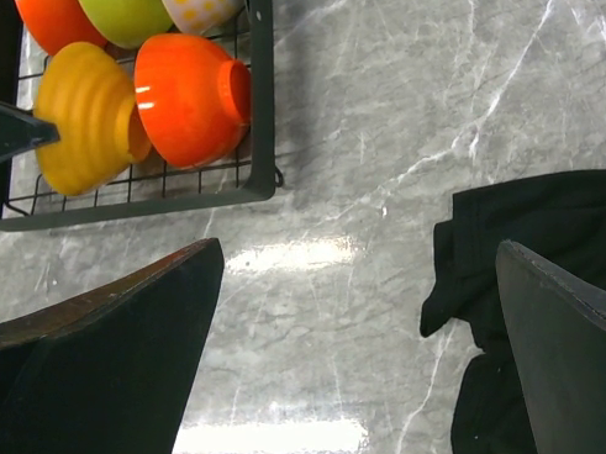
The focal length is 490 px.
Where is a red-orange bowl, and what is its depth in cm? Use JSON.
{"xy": [193, 88], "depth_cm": 35.7}
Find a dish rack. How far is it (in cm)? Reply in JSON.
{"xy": [11, 199], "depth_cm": 46.9}
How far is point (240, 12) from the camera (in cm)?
45.9
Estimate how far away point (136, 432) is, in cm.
9.7
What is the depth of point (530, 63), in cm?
41.0
